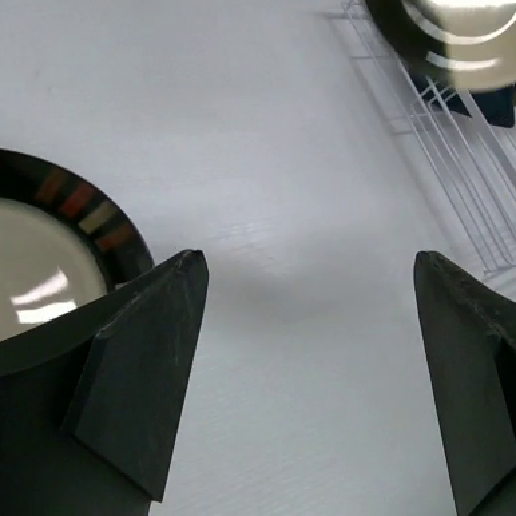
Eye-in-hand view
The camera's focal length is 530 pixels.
1. Along the line the hand is pointing, how far ahead of the fingertips does the brown-rimmed cream plate near column 475, row 15 lie? (Unit: millimetres) Return JSON.
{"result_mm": 190}
2. need to line the fingers up with the brown-rimmed cream plate near column 475, row 15, which way, left or right? Return JSON.
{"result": "right"}
